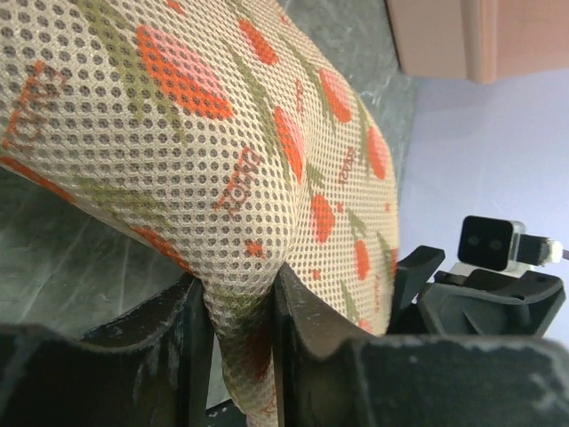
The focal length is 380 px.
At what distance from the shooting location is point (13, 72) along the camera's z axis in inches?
3.21

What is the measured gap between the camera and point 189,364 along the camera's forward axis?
0.089 m

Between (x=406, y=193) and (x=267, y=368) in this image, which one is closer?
(x=267, y=368)

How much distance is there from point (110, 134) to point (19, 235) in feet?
0.316

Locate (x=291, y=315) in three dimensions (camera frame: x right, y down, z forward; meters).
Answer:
(0.001, 0.023, 0.086)

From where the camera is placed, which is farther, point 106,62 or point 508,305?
point 508,305

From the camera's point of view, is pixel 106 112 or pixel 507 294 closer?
pixel 106 112

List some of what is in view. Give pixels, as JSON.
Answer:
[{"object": "mesh", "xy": [177, 133]}]

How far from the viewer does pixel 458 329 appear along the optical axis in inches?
8.71

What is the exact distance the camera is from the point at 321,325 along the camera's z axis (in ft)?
0.263

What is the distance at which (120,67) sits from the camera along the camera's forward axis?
0.092m

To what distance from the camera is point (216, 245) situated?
0.109 meters

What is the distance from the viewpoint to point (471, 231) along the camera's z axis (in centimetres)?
33.0

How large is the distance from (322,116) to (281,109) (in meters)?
0.043

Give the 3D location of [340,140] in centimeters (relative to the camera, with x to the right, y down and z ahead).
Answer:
(2.6, -3.5, 18.7)

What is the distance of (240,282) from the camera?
0.372 feet

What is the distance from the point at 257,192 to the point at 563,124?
2.174 feet
